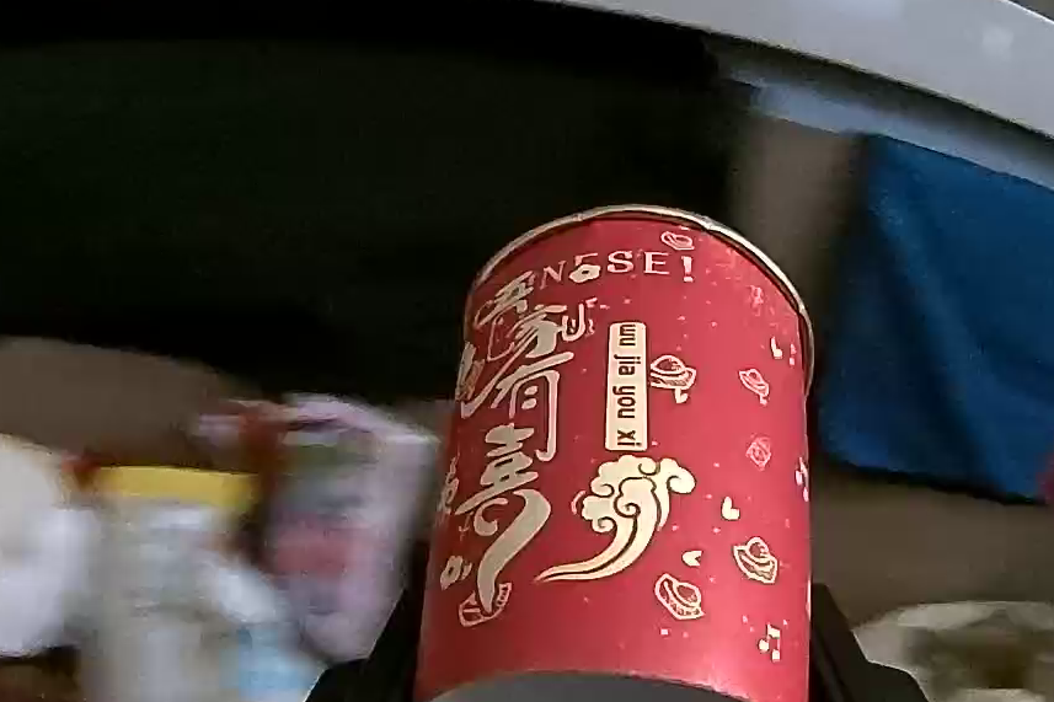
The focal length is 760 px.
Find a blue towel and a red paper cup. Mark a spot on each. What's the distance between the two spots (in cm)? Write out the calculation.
Blue towel: at (991, 296), depth ≈ 33.2 cm
Red paper cup: at (615, 619), depth ≈ 7.6 cm
Gap in the image plane ≈ 19.6 cm
Depth gap = 33.2 − 7.6 = 25.6 cm
Straight-line distance = √(gap in the image plane² + depth gap²) = √(19.6² + 25.6²) = 32.2 cm
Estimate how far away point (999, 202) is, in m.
0.314
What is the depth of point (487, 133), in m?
0.282
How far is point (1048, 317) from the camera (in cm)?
34.0
